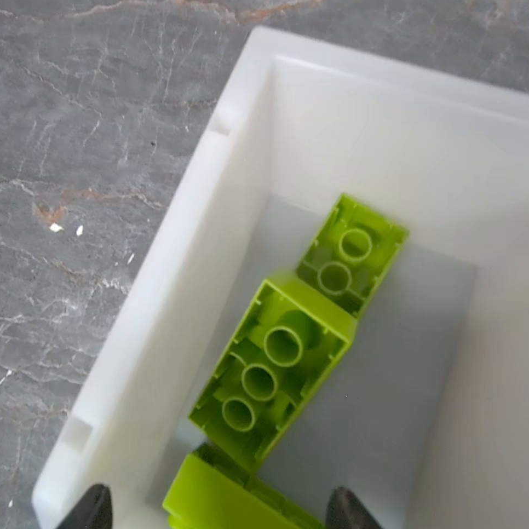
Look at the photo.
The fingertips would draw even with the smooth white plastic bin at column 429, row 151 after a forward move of 61 mm.
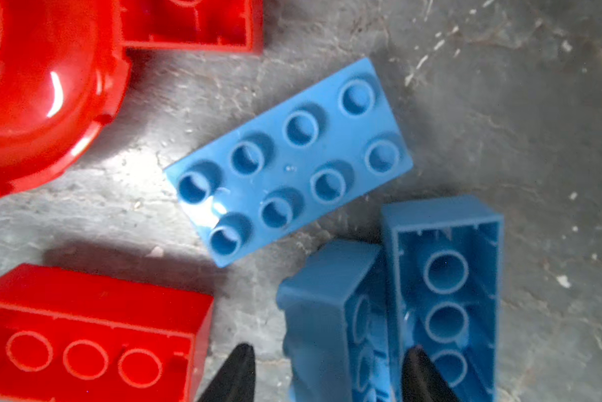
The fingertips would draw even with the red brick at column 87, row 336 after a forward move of 8 mm.
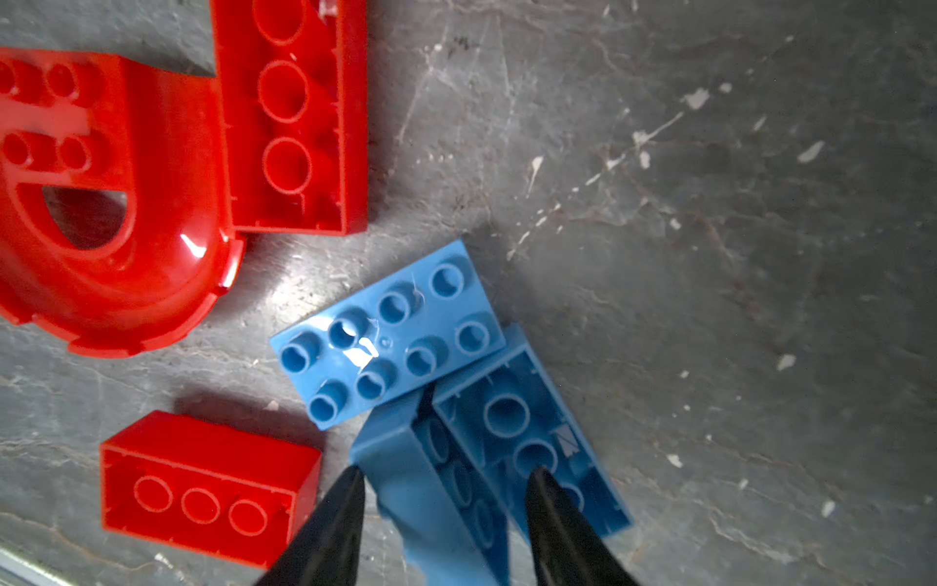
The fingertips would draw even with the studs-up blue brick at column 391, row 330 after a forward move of 17 mm.
